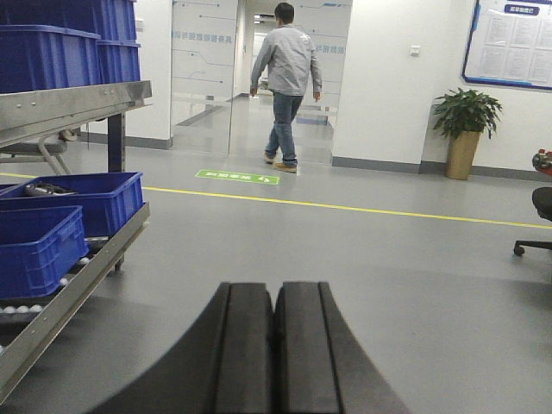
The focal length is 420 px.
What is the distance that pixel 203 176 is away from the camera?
3.696 meters

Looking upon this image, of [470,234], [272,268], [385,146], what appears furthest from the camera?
[385,146]

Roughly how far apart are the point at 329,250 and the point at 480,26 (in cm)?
323.2

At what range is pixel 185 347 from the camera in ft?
0.291

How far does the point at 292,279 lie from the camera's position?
2.063 meters

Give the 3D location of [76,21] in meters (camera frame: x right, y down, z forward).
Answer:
(-0.623, -0.539, 1.382)

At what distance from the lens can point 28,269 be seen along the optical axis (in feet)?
3.638

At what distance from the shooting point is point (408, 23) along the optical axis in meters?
4.100

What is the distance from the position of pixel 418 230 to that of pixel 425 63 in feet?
6.939

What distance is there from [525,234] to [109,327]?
2.721 metres

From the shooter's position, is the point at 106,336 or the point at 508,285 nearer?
the point at 106,336

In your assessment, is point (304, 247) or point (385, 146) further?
point (385, 146)

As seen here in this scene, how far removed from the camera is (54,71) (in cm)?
105.3

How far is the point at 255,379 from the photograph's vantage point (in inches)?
3.12

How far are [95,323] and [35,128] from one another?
91.0 centimetres

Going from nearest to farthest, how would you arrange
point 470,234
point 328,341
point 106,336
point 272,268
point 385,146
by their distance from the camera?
point 328,341, point 106,336, point 272,268, point 470,234, point 385,146

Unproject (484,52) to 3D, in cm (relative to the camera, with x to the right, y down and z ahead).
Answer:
(218.6, -136.6, 432.1)

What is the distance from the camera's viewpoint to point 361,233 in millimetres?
2708

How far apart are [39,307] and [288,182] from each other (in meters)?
2.789

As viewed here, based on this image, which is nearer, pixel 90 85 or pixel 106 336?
pixel 90 85

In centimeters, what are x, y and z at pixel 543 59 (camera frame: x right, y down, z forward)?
(279.0, -128.8, 431.2)

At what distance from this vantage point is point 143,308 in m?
1.703

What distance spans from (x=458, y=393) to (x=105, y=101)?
146.9cm
